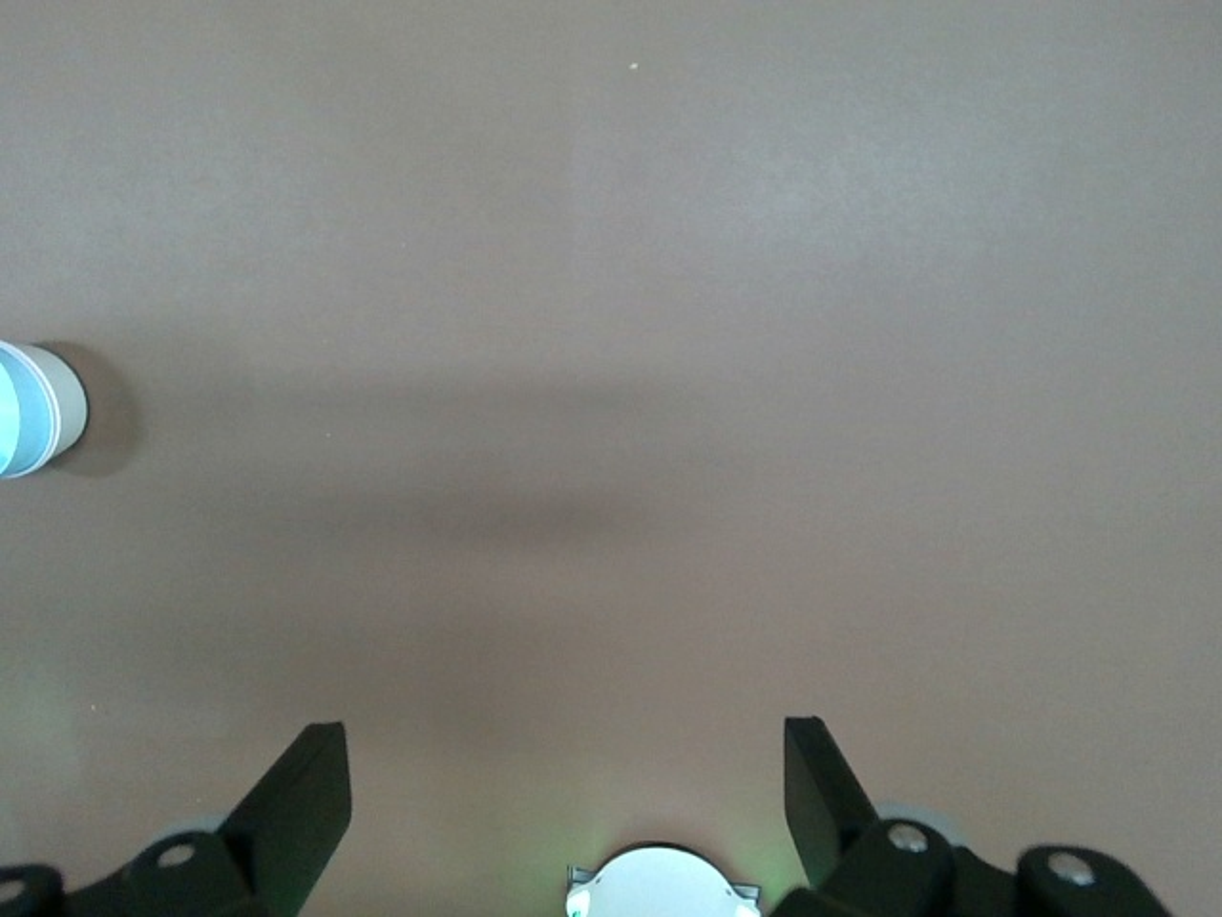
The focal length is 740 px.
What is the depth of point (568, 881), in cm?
73.8
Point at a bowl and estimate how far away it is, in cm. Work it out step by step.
Location: (29, 409)
Opposite edges: (44, 348), (44, 465)
Apparent size = 465 - 348 = 117 px
Physical size ≈ 9.9 cm
Depth = focal length · physical size / apparent size = 740 · 9.9 / 117 = 62.6 cm
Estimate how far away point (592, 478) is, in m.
0.63
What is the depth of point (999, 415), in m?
0.57
